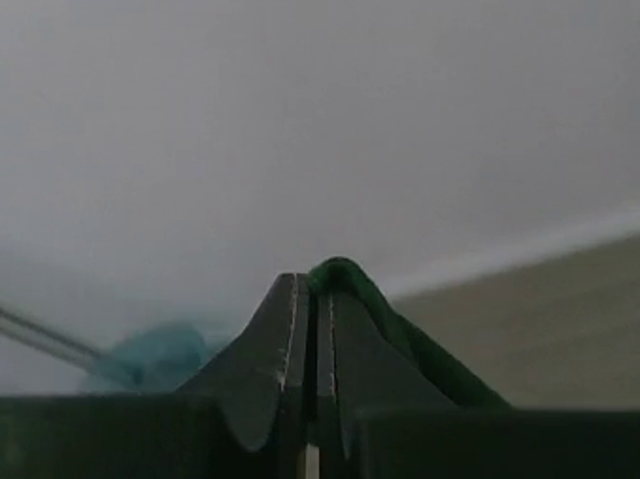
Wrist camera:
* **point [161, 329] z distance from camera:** 86.1 cm
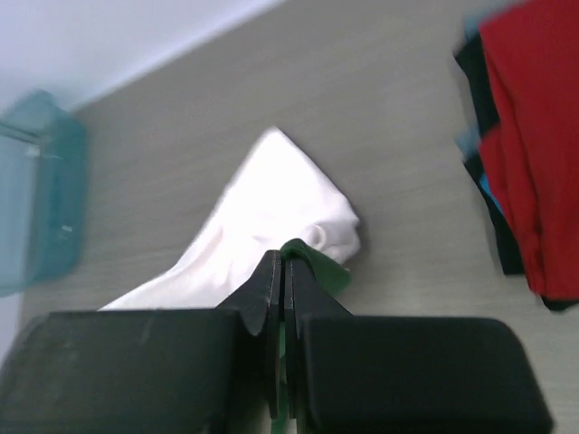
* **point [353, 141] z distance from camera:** 40.3 cm
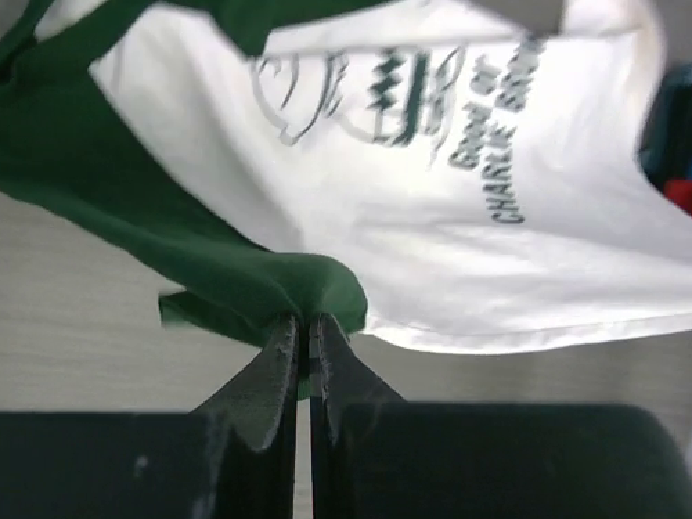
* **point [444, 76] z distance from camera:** 48.5 cm
